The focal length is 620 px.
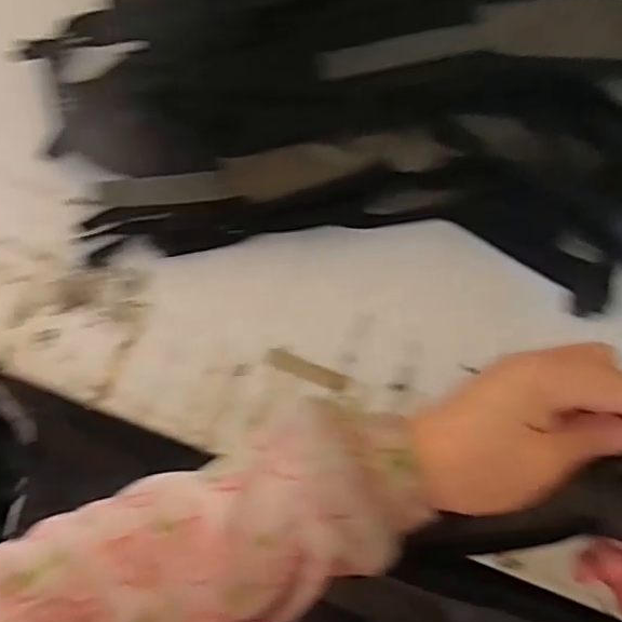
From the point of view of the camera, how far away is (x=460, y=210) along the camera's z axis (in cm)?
51.3

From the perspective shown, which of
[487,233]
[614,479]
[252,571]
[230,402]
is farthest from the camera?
[487,233]

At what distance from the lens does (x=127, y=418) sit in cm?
45.4

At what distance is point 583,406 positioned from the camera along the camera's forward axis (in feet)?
0.943

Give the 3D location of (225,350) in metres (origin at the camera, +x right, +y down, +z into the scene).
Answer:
(-0.068, 0.032, 0.480)

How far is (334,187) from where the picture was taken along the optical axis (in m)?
0.489

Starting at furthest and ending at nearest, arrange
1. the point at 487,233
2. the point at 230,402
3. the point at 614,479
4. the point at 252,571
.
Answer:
the point at 487,233
the point at 230,402
the point at 614,479
the point at 252,571

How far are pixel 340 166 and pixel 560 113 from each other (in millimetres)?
172

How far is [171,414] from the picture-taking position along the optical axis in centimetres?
45.9

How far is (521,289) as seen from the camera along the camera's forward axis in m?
0.520

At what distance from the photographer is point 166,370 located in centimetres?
47.0

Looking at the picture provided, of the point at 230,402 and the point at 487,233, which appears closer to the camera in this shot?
the point at 230,402

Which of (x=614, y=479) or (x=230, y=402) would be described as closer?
(x=614, y=479)

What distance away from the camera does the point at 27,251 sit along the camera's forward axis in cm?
48.2

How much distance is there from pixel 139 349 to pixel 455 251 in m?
0.262

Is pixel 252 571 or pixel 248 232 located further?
pixel 248 232

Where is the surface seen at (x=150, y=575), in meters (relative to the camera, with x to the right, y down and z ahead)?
(-0.070, 0.116, 0.260)

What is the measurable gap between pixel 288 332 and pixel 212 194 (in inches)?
4.81

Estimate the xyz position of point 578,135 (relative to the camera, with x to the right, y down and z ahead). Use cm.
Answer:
(20.2, -13.3, 49.7)

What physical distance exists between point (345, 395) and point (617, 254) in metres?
0.248

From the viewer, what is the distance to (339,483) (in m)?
0.273

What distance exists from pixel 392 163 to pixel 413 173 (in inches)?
0.71

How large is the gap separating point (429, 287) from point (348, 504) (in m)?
0.262
